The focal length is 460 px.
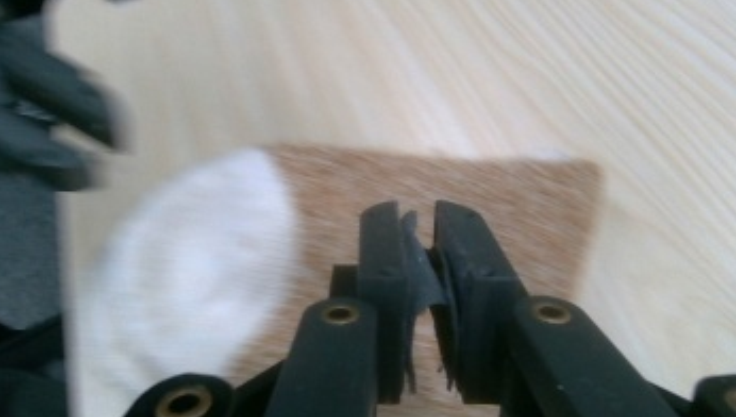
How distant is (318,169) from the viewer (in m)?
0.238

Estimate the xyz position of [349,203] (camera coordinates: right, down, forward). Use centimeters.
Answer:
(-0.9, -0.3, 22.8)

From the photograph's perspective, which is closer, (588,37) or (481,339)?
(481,339)

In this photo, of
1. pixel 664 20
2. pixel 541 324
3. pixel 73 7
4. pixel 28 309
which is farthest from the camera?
pixel 28 309

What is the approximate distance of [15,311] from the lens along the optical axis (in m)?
0.920

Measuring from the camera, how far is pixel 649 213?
0.681 feet

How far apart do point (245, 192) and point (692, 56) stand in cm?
24.6

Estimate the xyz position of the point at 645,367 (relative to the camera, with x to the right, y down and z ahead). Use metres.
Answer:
(0.110, 0.063, 0.181)

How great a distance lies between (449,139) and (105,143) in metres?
0.158

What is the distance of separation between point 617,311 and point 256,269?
16.0cm

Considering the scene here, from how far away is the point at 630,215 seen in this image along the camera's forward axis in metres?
0.208

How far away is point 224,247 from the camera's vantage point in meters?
0.225

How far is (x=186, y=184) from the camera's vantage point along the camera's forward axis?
0.797ft

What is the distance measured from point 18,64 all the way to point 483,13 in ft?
0.760

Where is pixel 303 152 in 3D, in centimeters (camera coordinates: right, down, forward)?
(-3.4, -3.0, 24.4)

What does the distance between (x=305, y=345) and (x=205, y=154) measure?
8.28 inches

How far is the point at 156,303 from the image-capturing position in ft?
0.709

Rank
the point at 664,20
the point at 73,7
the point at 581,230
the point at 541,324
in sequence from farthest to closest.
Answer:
the point at 73,7, the point at 664,20, the point at 581,230, the point at 541,324

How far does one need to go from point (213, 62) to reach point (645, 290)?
258mm

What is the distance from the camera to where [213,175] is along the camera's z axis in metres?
0.244

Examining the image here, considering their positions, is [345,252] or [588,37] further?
[588,37]

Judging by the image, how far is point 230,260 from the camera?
0.726 ft

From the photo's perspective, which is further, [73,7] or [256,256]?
[73,7]
